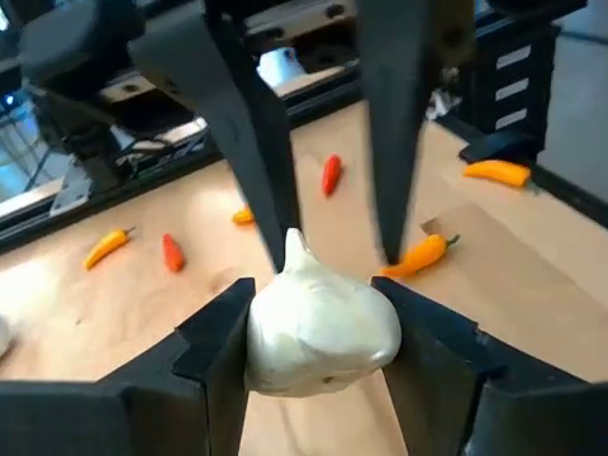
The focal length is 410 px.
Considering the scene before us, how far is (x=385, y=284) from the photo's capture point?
0.335ft

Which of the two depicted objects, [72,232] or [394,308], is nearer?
[394,308]

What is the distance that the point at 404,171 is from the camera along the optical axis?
0.104 m

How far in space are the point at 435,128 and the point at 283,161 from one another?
33.1 cm

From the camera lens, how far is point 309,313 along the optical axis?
82 millimetres

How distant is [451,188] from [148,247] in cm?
28.8

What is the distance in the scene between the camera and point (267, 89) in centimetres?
14.4

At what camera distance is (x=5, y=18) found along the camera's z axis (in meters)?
0.358

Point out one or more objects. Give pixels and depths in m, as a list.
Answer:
- white garlic bulb [326, 332]: 0.080 m

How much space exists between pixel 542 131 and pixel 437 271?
43.7cm

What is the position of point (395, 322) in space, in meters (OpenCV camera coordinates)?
(0.019, 0.020, 0.087)

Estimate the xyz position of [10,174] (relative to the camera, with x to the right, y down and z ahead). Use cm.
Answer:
(-260.8, -48.0, 346.1)

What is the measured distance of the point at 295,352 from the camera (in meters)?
0.080

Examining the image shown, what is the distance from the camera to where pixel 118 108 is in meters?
0.161

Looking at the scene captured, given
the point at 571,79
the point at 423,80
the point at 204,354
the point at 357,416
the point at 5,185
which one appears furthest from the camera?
the point at 5,185

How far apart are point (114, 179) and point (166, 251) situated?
176 millimetres

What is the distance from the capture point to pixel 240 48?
0.130 metres

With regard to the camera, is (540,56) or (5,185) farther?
(5,185)
